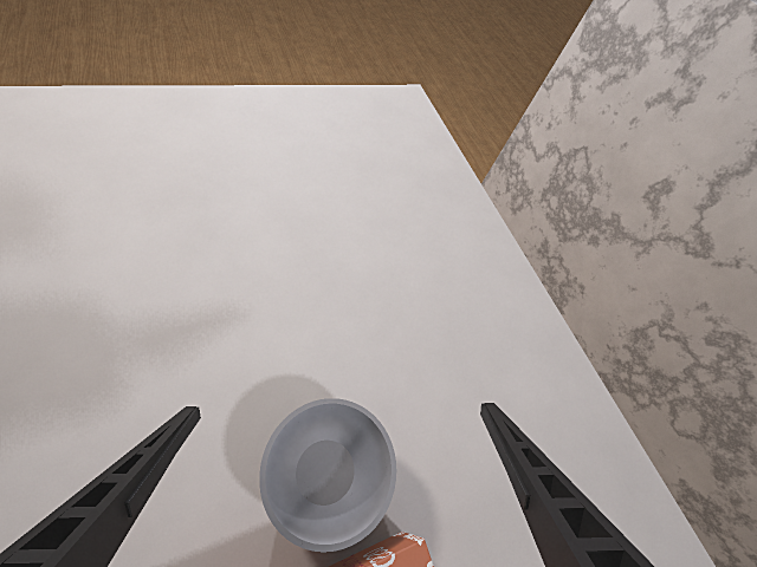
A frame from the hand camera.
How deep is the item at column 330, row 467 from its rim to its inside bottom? 38 millimetres
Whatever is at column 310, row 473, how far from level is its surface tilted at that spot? 0°
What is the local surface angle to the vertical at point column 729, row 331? 0°
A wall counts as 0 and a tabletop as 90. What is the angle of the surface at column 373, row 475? 31°
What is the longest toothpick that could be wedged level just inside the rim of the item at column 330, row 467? 75 millimetres
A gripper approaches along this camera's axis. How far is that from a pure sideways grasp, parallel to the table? 57°
